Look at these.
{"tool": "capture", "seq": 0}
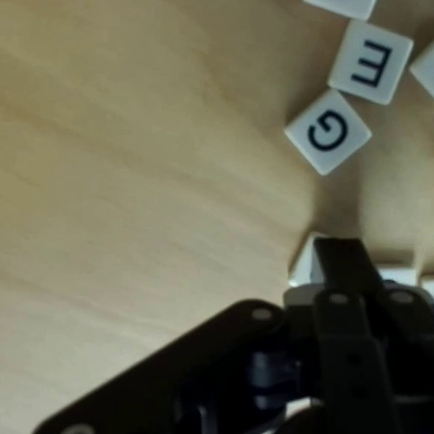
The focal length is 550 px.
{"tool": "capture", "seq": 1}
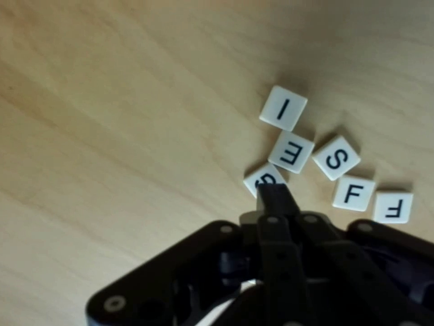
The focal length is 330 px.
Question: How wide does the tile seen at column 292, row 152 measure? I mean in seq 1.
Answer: The physical width of the tile seen at column 292, row 152 comes out to 0.7 inches.

